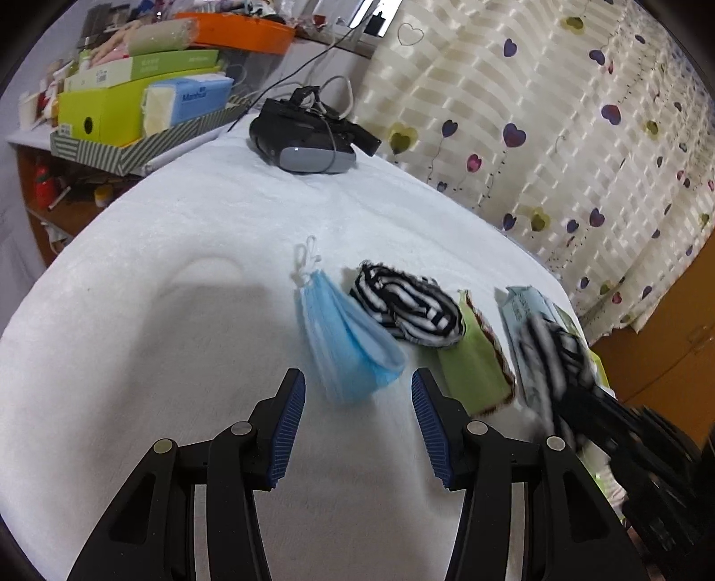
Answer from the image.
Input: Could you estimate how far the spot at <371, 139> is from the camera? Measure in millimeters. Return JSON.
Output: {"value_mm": 332}
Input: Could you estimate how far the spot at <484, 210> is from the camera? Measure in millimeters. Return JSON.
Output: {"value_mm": 673}
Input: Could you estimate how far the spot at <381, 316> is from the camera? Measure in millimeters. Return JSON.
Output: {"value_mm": 184}
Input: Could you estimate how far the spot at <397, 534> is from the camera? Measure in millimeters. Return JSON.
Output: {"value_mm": 118}
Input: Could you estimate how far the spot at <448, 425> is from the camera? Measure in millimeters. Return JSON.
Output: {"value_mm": 78}
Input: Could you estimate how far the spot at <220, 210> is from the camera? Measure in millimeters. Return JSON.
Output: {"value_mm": 216}
